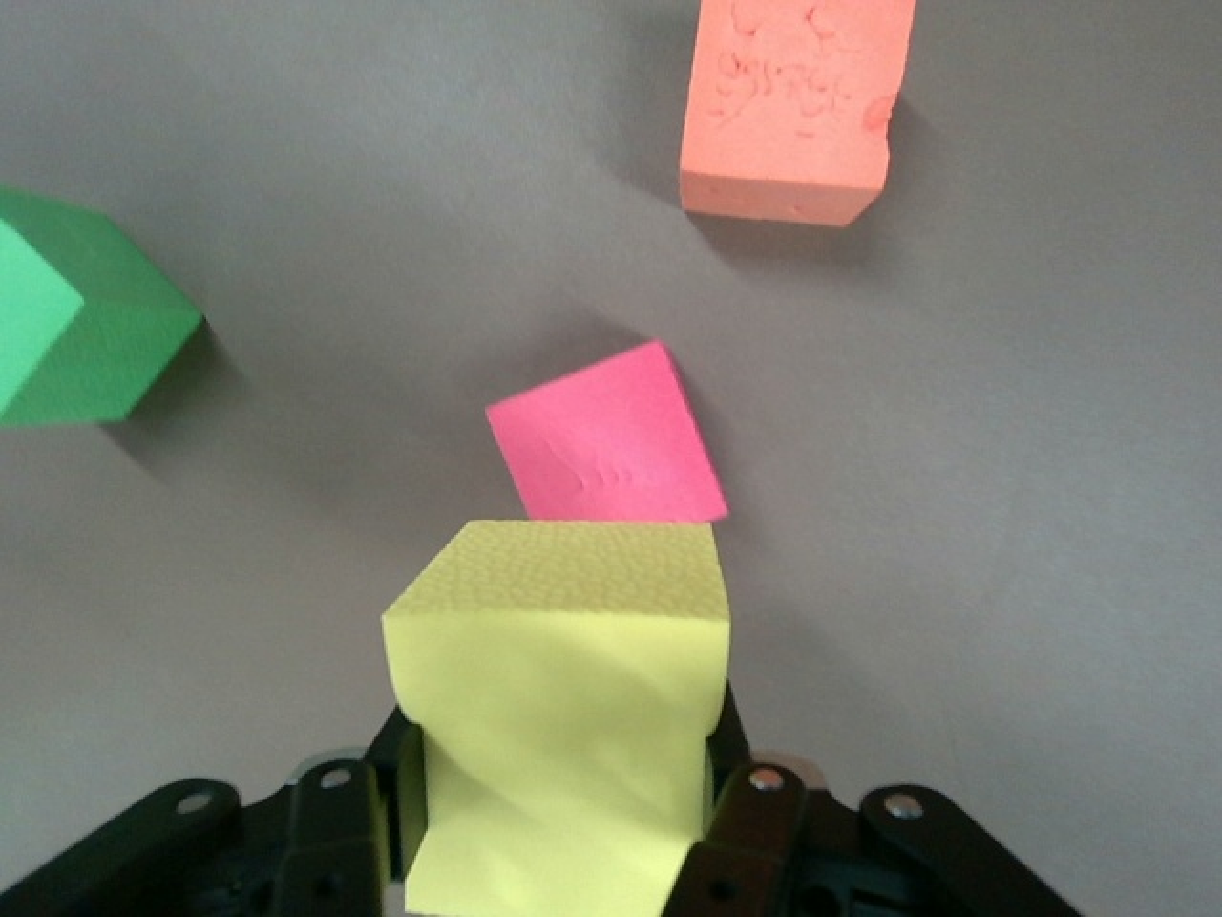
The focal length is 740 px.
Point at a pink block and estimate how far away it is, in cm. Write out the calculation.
Position in the image: (600, 444)
Edge pixels: (520, 495), (696, 425)
Size in the image = √((696 - 520)² + (495 - 425)²) = 189 px
True size ≈ 6.1 cm
Depth = focal length · true size / size in the image = 740 · 6.1 / 189 = 23.9 cm
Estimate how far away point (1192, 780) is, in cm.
29.2
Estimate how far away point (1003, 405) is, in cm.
28.0
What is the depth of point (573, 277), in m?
0.289
